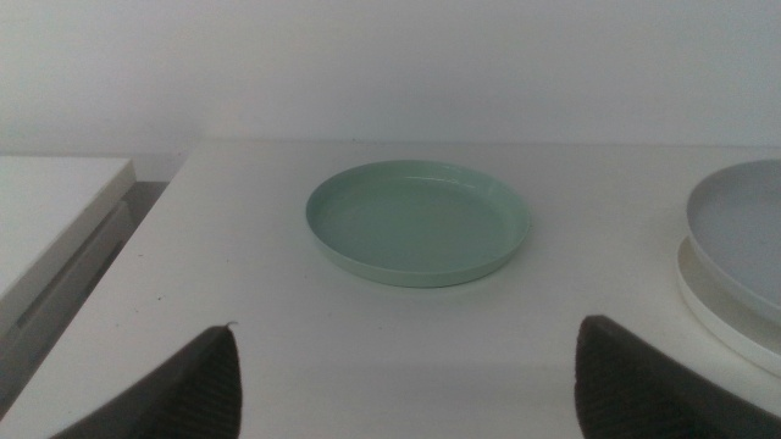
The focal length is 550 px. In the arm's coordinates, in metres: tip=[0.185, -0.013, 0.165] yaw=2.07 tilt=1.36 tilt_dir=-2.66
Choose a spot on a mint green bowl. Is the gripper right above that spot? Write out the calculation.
Mint green bowl: at (419, 223)
Spot straight below the gripper: below the image
Error right in the image ≈ 0.035 m
Error up in the image ≈ 0.316 m
Image right, in the arm's axes = (cos(yaw), sin(yaw)) = (cos(2.07), sin(2.07)) = (-0.479, 0.878)
Image up, in the arm's axes = (-sin(yaw), cos(yaw)) = (-0.878, -0.479)
Move = error right × image right + error up × image up = 0.035 × (-0.479, 0.878) + 0.316 × (-0.878, -0.479) = (-0.294, -0.121) m
Goal = tip + move = (0.185, -0.013) + (-0.294, -0.121) = (-0.109, -0.134) m
Distance to move = √((-0.294)² + (-0.121)²) = 0.318 m
Lined up (within 0.02 m)? 0.318 ≥ 0.02, so no
